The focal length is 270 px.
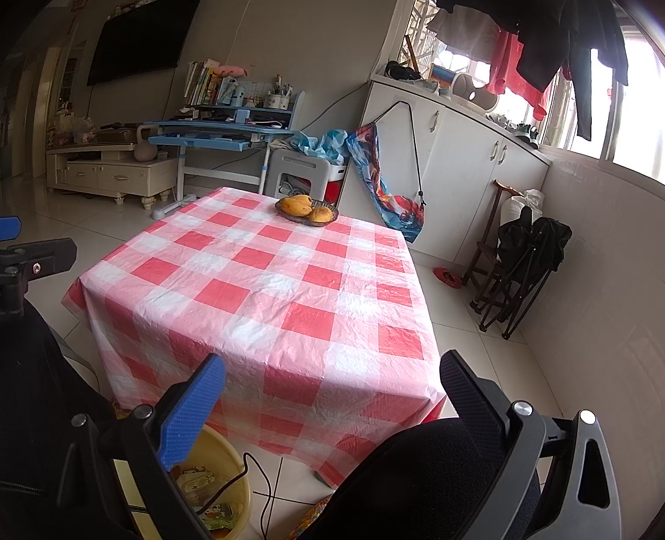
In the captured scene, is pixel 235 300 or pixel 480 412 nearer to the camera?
pixel 480 412

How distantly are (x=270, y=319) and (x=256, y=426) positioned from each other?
16.6 cm

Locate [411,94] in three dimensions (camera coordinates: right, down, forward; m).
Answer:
(0.401, -0.912, 1.102)

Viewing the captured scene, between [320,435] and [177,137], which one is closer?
[320,435]

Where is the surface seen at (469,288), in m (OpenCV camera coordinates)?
(0.872, 0.108, 1.523)

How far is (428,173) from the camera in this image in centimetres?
130.2

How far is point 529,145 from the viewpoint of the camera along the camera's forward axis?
3.648 feet

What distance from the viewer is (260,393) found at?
10.23 inches

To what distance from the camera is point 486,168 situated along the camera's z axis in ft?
4.080

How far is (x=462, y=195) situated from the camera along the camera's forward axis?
52.77 inches

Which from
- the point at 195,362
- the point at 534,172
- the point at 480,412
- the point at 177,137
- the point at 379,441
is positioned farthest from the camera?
the point at 534,172

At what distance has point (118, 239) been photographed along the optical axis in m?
1.042

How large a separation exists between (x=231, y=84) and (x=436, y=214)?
1463 mm

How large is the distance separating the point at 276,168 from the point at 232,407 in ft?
4.282

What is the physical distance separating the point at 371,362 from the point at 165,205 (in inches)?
68.95

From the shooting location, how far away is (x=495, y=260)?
1.207m

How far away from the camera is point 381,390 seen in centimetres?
24.3

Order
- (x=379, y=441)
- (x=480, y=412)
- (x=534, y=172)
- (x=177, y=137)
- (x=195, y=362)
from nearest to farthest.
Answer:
(x=480, y=412) < (x=195, y=362) < (x=379, y=441) < (x=177, y=137) < (x=534, y=172)

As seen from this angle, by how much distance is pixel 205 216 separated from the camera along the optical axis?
0.483 m

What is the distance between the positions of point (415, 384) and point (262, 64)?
1.796m

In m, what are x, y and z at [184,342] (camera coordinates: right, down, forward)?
(-0.155, 0.074, 0.238)

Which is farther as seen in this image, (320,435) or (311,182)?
(311,182)

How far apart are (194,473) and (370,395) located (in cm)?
43.1
